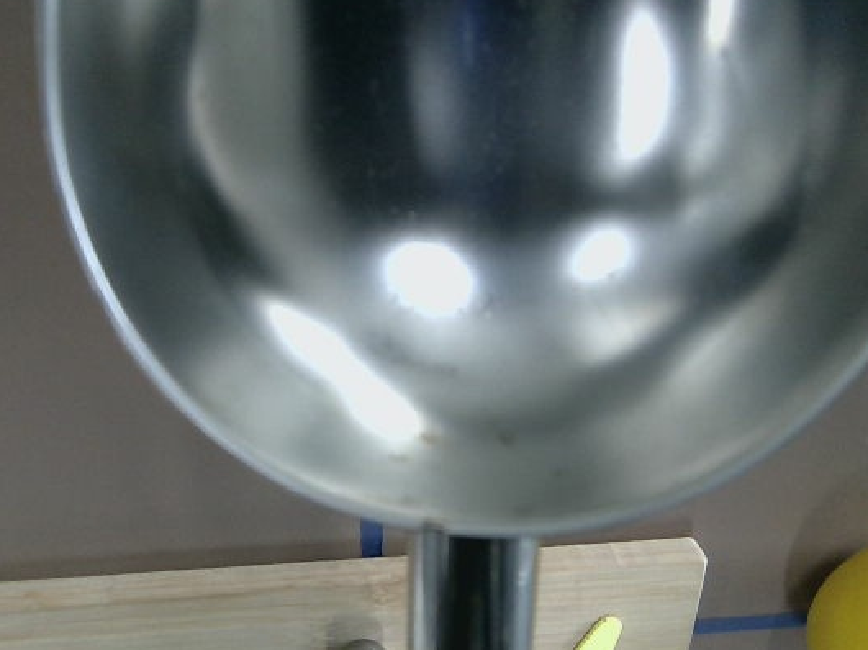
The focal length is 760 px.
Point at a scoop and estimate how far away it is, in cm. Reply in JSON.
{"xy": [454, 223], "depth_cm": 14.6}
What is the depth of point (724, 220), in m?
0.135
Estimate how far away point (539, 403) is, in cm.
12.8
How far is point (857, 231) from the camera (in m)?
0.121
